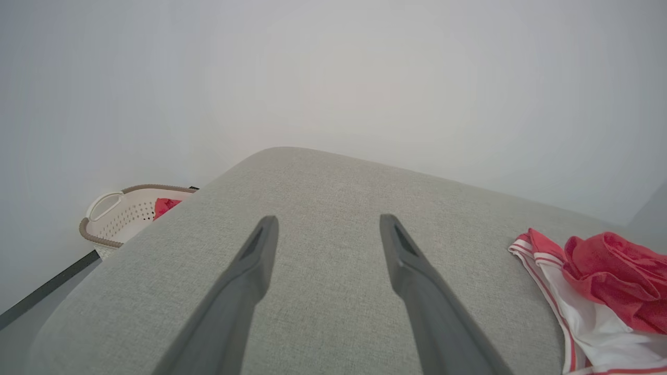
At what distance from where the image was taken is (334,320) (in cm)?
22.7

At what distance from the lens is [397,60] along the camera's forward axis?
61.4 cm

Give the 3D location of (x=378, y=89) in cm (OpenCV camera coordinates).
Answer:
(11.4, -28.2, 65.8)

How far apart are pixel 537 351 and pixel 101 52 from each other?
0.899 metres

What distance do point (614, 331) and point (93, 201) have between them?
0.959 metres

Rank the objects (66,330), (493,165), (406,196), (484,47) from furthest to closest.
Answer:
1. (493,165)
2. (484,47)
3. (406,196)
4. (66,330)

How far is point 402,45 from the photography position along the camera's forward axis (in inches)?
23.48

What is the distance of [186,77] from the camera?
764 mm

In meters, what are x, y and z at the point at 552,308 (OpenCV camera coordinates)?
(0.226, 0.114, 0.256)

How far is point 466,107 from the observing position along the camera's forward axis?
63.0cm

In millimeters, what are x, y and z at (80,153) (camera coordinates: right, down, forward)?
(-583, -104, 560)

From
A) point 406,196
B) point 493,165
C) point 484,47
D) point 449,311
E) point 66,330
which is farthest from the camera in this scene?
point 493,165

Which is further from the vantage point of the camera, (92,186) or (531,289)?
(92,186)

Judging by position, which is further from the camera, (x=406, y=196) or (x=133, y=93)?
(x=133, y=93)

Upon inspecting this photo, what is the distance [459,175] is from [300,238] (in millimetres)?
577

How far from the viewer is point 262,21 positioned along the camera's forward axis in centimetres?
63.5

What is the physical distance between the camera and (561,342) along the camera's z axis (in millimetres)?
228

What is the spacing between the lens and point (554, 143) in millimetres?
621

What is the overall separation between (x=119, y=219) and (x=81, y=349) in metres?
0.638

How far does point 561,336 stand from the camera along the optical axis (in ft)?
0.763

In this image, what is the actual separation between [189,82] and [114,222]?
1.506 feet

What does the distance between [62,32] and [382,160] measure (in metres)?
0.760

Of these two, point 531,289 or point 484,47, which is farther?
point 484,47
